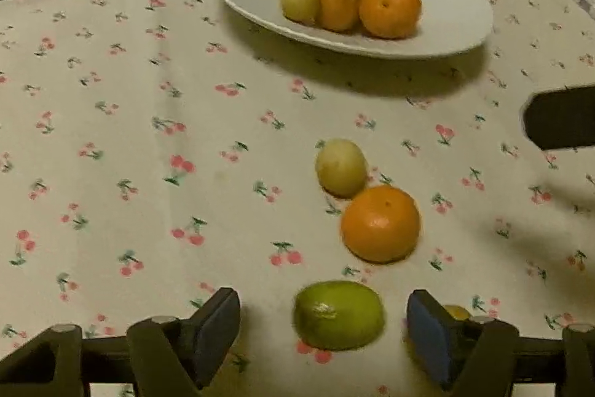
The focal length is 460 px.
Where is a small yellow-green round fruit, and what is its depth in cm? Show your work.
Pixel: (339, 164)
Endpoints: (341, 139), (341, 197)
Apparent size = 197 − 139 = 58 px
True size ≈ 2.8 cm
Depth = focal length × true size / apparent size = 460 × 2.8 / 58 = 22.2 cm
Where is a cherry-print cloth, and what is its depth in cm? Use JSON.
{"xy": [97, 158], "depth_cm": 20.8}
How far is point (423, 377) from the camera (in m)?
0.170
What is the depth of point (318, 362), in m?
0.168
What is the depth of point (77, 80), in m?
0.240
